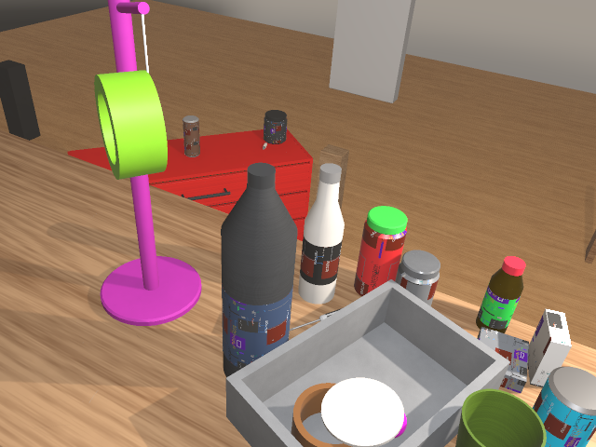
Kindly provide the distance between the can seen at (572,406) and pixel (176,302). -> 543mm
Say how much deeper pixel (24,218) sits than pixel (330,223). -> 217mm
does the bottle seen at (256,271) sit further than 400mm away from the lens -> Yep
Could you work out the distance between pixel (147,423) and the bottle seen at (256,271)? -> 248mm
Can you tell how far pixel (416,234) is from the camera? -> 2588mm
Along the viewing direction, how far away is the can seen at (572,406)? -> 575mm
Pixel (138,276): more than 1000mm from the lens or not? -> Nope
